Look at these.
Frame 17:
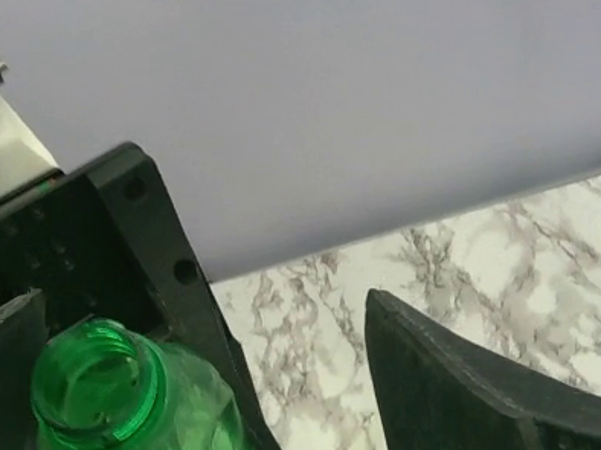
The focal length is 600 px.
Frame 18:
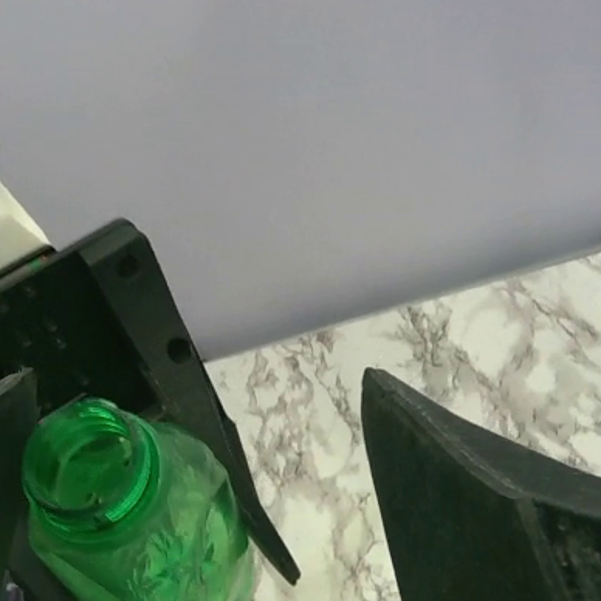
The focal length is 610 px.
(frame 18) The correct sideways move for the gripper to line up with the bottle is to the left.
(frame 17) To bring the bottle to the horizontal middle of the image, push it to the right.
